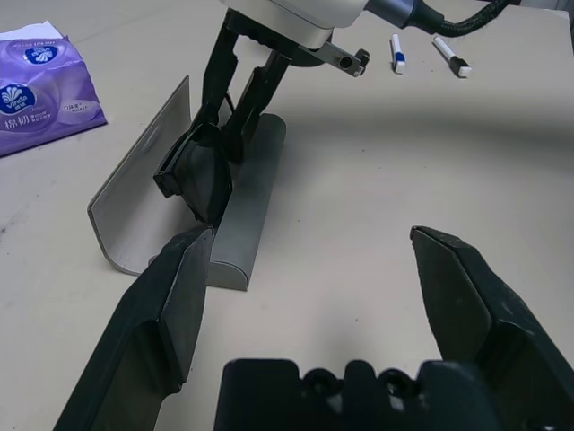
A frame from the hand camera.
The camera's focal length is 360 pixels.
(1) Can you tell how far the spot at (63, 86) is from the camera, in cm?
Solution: The camera sees the spot at (63, 86) at a depth of 28.2 cm.
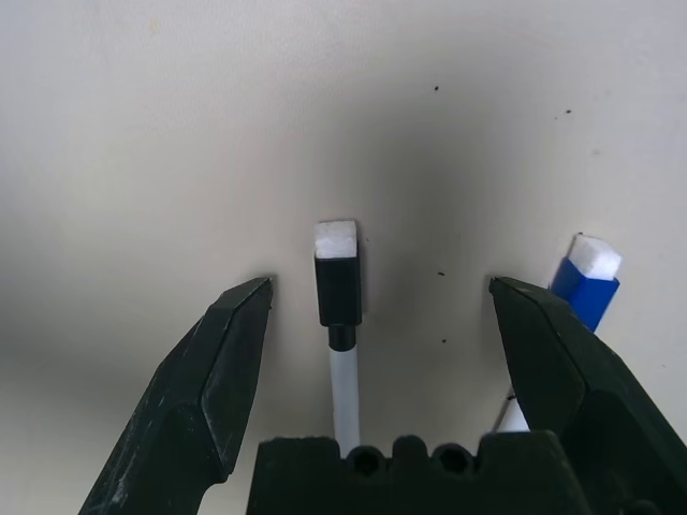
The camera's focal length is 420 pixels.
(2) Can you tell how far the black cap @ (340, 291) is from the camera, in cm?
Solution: The camera sees the black cap @ (340, 291) at a depth of 12.0 cm.
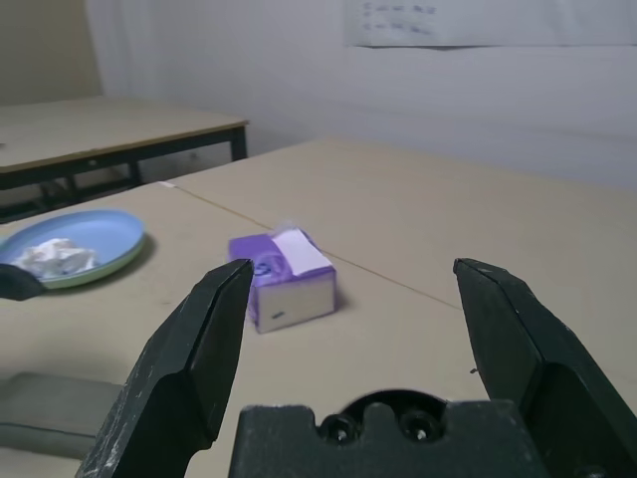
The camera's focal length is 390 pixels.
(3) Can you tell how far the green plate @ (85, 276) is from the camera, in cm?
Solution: The camera sees the green plate @ (85, 276) at a depth of 49.0 cm.
